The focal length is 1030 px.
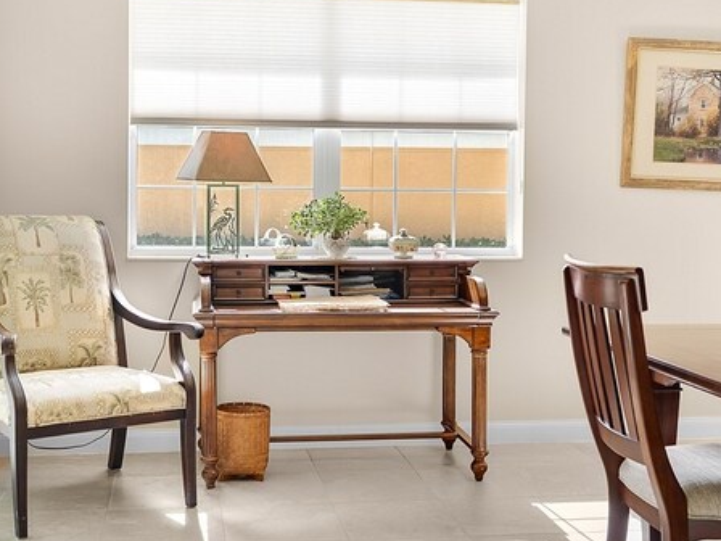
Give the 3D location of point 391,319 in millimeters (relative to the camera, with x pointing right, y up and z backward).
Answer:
(129, -202, -4266)

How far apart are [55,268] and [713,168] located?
315 cm

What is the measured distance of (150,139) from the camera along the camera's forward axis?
15.6 feet

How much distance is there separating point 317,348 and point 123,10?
178 cm

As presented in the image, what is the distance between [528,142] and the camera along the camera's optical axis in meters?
4.97

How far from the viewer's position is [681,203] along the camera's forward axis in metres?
5.12

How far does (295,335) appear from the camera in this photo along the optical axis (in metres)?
4.85

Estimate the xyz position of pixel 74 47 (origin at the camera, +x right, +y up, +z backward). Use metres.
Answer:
(-1.28, 1.00, -4.59)

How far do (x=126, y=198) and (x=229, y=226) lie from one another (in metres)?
0.48

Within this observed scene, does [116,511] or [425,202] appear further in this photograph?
[425,202]

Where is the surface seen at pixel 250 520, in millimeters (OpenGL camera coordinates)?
(-398, -902, -3716)

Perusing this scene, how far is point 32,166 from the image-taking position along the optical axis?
458 centimetres

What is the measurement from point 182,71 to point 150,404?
5.46 ft

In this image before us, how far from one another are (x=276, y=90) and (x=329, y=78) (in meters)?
0.26

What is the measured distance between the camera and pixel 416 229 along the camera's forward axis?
503cm

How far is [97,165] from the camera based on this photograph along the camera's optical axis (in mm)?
4634

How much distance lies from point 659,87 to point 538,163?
2.26 ft

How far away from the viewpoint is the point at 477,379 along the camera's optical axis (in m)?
4.42

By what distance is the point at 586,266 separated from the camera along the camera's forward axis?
2.51 meters

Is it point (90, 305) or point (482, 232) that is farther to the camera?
point (482, 232)
